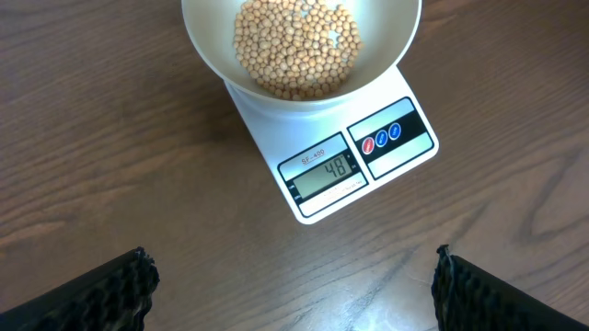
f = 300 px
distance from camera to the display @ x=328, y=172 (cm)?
27.2 cm
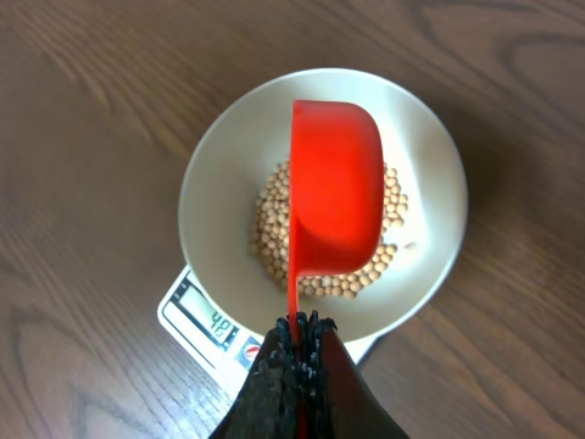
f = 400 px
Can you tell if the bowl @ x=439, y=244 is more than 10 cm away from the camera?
yes
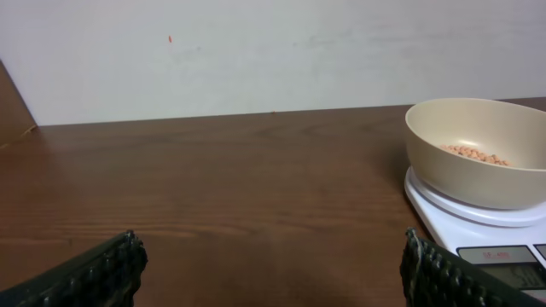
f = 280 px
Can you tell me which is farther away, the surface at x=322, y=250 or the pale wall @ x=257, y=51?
the pale wall @ x=257, y=51
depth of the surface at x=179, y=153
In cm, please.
48.5 cm
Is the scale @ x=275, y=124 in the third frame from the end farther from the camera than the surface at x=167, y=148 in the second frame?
no
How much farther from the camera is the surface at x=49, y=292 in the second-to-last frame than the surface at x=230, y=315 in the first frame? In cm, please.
10.9 cm
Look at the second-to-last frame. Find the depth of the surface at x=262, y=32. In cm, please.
39.2 cm
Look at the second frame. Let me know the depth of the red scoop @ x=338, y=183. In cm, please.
10.8 cm
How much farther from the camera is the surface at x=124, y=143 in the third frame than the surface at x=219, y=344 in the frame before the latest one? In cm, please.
22.0 cm
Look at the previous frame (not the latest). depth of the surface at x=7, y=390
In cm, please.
36.4 cm
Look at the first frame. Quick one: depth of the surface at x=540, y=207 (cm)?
28.3 cm
